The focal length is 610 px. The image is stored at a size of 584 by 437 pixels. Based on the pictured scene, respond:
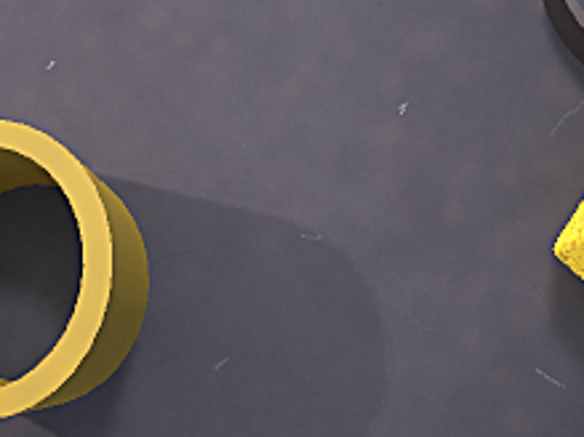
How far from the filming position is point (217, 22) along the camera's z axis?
0.765 feet

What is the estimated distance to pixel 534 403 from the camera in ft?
0.671

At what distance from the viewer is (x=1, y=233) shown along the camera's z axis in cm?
21.4

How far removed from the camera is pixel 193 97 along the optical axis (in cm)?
22.6
